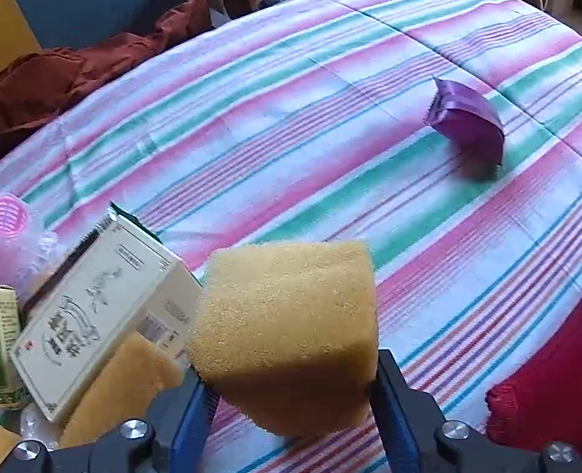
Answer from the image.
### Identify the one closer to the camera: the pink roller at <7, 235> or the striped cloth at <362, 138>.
That would be the pink roller.

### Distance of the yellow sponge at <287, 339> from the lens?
Roughly 0.093 m from the viewpoint.

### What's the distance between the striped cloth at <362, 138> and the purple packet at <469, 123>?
Close to 0.072 m.

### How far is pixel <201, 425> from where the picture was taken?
The depth is 0.088 m.

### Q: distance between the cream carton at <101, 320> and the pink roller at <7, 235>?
That's roughly 0.111 m.

